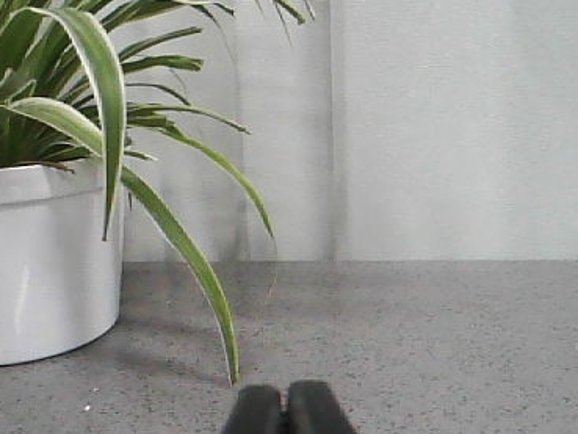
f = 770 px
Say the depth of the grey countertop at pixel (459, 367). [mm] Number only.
482
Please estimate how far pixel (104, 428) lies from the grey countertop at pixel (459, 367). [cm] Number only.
21.7
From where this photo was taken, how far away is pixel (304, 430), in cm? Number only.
9.9
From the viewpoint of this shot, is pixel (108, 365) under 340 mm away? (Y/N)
N
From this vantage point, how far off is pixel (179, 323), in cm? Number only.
56.8
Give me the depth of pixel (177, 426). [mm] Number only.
418
